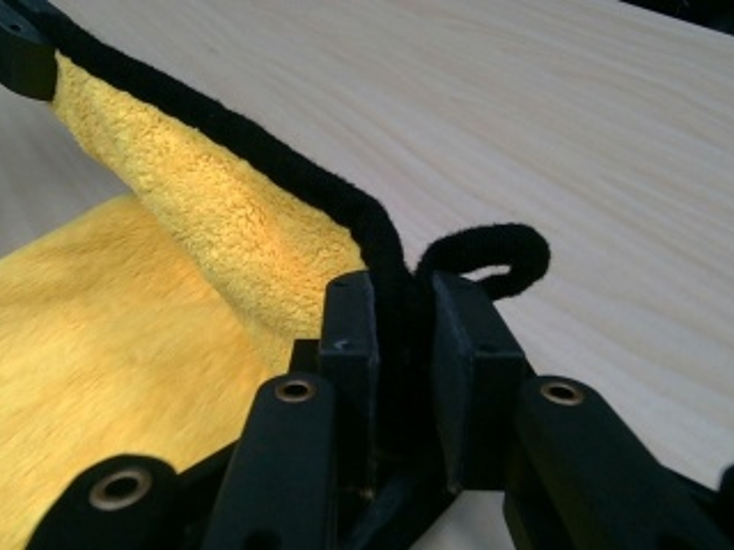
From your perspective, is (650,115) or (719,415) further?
(650,115)

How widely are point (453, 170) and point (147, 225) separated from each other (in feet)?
0.497

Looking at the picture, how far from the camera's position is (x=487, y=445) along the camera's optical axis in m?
0.073

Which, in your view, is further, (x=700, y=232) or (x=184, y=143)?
(x=700, y=232)

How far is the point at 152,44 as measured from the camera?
1.203 feet

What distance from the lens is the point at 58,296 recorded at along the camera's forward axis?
20.4cm

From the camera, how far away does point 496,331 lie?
0.075 meters

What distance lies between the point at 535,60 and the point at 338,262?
28.6 cm

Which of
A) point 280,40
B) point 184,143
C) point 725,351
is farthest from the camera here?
point 280,40

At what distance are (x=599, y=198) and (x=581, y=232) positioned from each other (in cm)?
2.7

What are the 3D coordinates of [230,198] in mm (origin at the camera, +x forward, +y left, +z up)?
(120, 33, 19)

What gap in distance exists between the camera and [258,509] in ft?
0.155

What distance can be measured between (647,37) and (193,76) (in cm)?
30.5

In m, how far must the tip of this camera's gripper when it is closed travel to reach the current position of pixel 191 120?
0.071

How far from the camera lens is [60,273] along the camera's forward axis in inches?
8.31

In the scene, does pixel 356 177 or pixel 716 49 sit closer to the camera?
pixel 356 177

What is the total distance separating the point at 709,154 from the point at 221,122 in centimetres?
24.9

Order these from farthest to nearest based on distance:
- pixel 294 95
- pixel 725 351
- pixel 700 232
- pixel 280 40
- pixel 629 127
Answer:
pixel 280 40 > pixel 294 95 > pixel 629 127 > pixel 700 232 > pixel 725 351

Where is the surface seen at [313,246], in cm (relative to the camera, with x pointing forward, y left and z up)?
(10.2, 1.1, 0.6)

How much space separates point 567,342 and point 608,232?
2.57 inches

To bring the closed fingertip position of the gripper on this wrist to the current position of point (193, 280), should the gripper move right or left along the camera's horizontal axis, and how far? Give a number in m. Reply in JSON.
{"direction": "left", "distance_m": 0.079}

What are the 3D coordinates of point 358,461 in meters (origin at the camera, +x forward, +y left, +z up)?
(0.071, 0.001, -0.027)

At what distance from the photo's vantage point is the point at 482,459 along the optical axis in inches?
2.92

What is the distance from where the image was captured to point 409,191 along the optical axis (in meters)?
0.247

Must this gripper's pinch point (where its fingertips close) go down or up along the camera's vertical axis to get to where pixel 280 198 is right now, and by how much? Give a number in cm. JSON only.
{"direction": "up", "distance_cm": 2.3}

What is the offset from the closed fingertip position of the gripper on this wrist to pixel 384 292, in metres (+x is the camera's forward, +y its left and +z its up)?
(-0.024, 0.002, 0.003)

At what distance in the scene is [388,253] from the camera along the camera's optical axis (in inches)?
3.63
